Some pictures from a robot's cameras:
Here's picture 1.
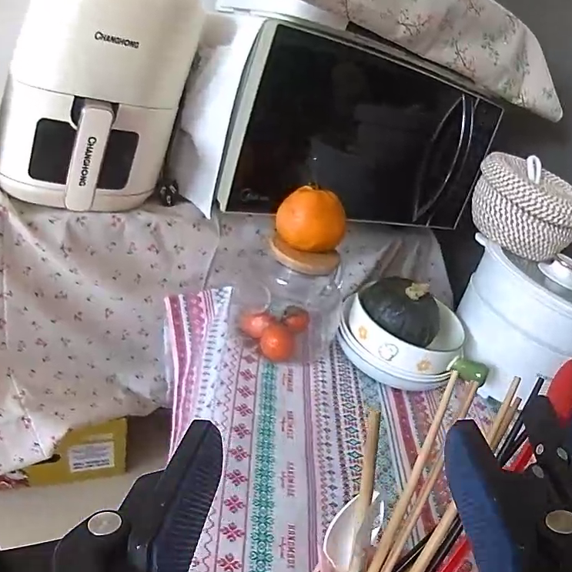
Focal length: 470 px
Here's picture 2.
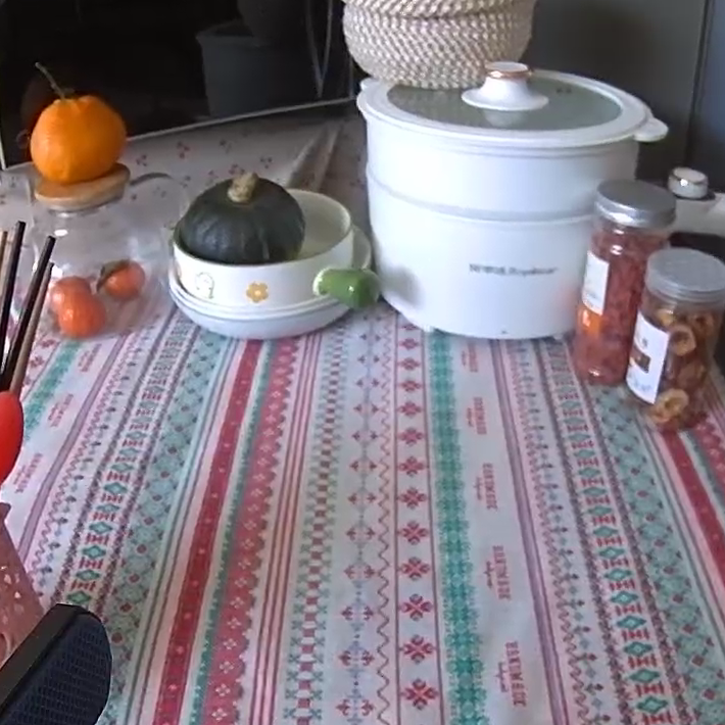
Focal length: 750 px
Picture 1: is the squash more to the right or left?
Right.
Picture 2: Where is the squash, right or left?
Left.
